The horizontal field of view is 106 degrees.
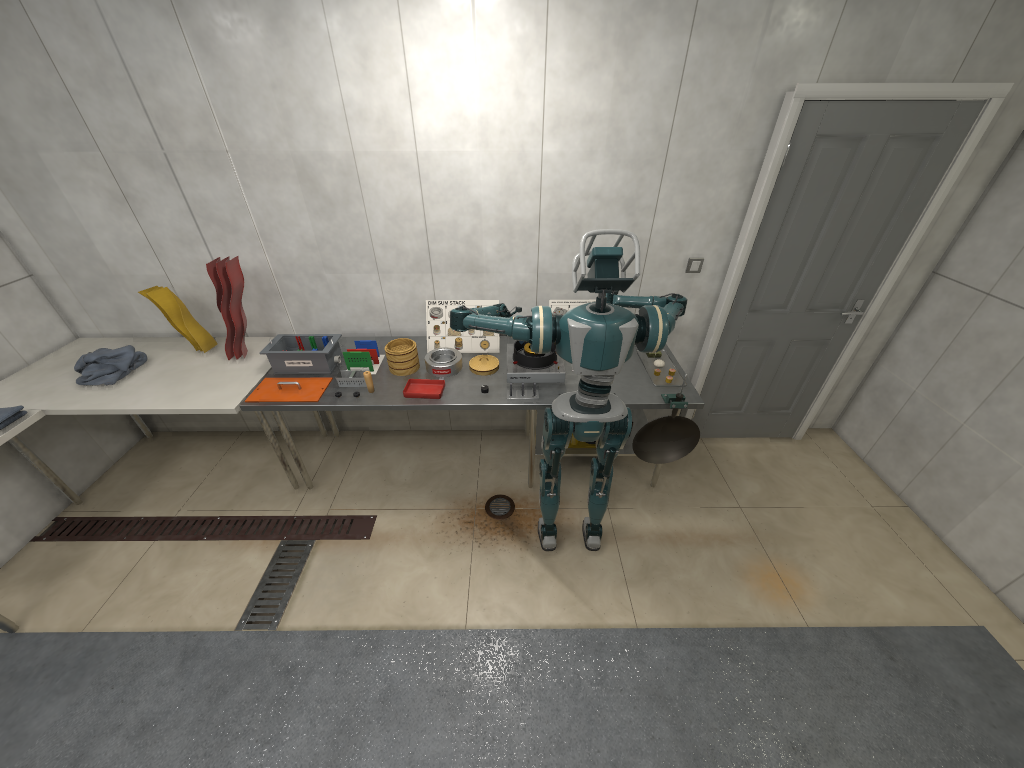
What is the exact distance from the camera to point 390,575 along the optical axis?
202.3 cm

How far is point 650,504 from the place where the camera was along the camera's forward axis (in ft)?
7.80

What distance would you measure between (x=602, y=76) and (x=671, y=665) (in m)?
2.58

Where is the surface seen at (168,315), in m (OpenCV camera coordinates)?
(-1.861, -0.371, 2.114)

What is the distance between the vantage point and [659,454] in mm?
2110

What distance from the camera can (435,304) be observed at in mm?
2244

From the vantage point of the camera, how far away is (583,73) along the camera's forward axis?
1695 millimetres

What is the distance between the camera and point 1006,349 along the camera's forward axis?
189.2cm

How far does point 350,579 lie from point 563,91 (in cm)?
255.0

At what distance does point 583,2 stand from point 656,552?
2.56 metres

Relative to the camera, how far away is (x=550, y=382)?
2012mm

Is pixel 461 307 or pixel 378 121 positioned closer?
pixel 461 307

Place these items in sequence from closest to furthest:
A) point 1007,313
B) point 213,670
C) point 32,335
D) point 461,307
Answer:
point 461,307, point 213,670, point 1007,313, point 32,335

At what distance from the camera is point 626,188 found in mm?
1963

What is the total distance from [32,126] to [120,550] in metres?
2.13

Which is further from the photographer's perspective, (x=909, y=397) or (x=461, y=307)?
(x=909, y=397)

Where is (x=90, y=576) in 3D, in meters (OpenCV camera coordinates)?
(-2.183, 0.997, 2.021)

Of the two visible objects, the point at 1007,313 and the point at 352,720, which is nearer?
the point at 352,720

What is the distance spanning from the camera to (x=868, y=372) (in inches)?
103.22

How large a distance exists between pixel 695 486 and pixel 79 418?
3897 millimetres

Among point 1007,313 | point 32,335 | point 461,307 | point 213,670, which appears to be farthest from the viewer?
point 32,335

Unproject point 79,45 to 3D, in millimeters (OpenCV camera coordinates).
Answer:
(-1809, -1416, 1632)

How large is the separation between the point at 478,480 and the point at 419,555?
0.59m
